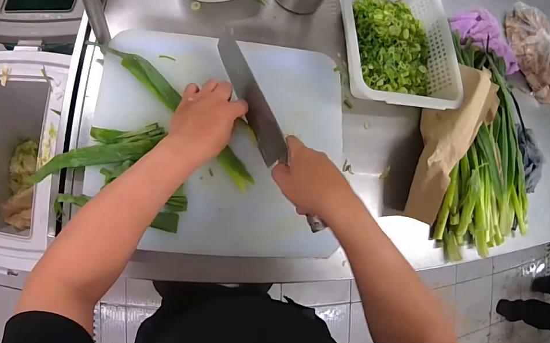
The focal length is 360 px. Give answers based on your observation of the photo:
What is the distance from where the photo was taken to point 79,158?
18.26 inches

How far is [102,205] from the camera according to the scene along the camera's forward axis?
33.6 cm

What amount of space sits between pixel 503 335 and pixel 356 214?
234.8 centimetres

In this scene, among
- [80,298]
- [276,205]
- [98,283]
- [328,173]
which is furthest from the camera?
[276,205]

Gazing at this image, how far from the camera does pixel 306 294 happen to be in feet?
4.93

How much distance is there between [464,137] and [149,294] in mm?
1223

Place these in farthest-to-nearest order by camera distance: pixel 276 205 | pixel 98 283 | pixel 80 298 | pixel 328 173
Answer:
1. pixel 276 205
2. pixel 328 173
3. pixel 98 283
4. pixel 80 298

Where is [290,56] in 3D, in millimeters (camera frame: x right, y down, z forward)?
(28, -195, 580)

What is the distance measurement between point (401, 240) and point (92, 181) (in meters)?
0.54

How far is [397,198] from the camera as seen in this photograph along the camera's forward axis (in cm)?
63.7

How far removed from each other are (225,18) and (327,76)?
0.23m

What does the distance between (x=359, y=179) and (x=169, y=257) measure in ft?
1.15

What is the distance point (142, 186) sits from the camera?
374 millimetres

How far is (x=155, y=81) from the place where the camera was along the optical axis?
0.50 m

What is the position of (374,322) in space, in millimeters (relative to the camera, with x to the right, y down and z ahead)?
(119, 182, 386)

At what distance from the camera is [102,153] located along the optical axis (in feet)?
1.53

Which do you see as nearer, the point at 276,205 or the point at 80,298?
the point at 80,298

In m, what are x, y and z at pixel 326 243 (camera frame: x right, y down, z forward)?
(0.080, 0.113, 0.544)

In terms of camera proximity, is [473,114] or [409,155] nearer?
[473,114]

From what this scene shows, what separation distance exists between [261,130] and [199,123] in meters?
0.11

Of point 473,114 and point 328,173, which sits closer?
point 328,173

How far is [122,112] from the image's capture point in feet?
1.62

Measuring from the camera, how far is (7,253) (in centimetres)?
56.4
